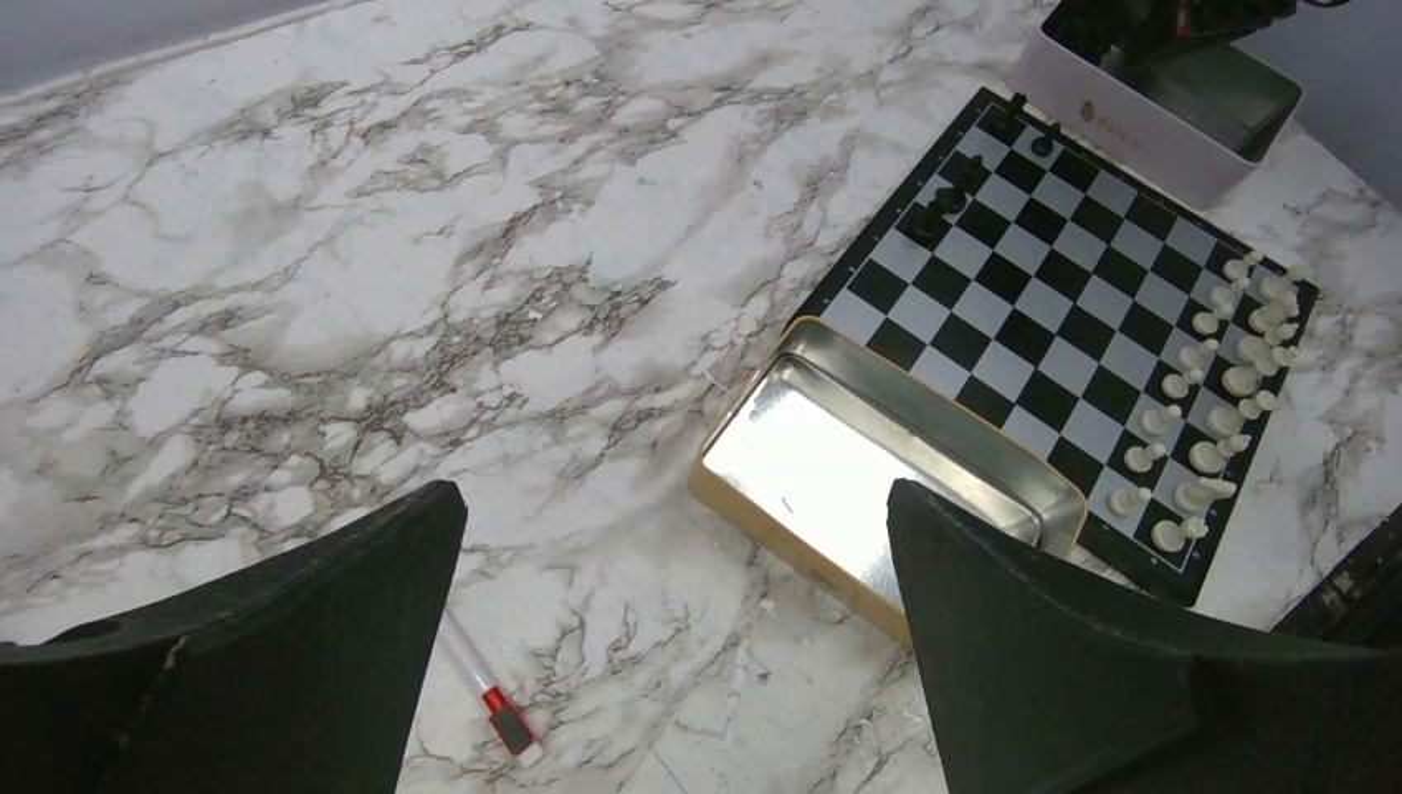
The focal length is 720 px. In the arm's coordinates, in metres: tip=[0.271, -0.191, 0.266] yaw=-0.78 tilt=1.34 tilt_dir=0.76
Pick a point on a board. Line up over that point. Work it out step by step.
Board: pixel (1029, 313)
Where the gripper would land: (636, 657)
Error right in the picture ≈ 0.249 m
Error up in the picture ≈ 0.211 m
Picture right, in the arm's axes = (cos(yaw), sin(yaw)) = (cos(-0.78), sin(-0.78)) = (0.711, -0.703)
Picture up, in the arm's axes = (-sin(yaw), cos(yaw)) = (0.703, 0.711)
Move = error right · picture right + error up · picture up = 0.249 · (0.711, -0.703) + 0.211 · (0.703, 0.711) = (0.325, -0.025) m
Target = tip + move = (0.271, -0.191) + (0.325, -0.025) = (0.596, -0.216) m
Length of the move = √(0.325² + (-0.025)²) = 0.326 m
Lined up before the move (within 0.02 m)? 0.326 ≥ 0.02, so no
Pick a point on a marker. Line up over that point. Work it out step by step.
Marker: pixel (518, 736)
Where the gripper would land: (636, 657)
Error right in the picture ≈ -0.056 m
Error up in the picture ≈ -0.039 m
Picture right, in the arm's axes = (cos(yaw), sin(yaw)) = (cos(-0.78), sin(-0.78)) = (0.711, -0.703)
Picture up, in the arm's axes = (-sin(yaw), cos(yaw)) = (0.703, 0.711)
Move = error right · picture right + error up · picture up = -0.056 · (0.711, -0.703) + (-0.039) · (0.703, 0.711) = (-0.067, 0.012) m
Target = tip + move = (0.271, -0.191) + (-0.067, 0.012) = (0.204, -0.179) m
Length of the move = √((-0.067)² + 0.012²) = 0.068 m
Lined up before the move (within 0.02 m)? 0.068 ≥ 0.02, so no
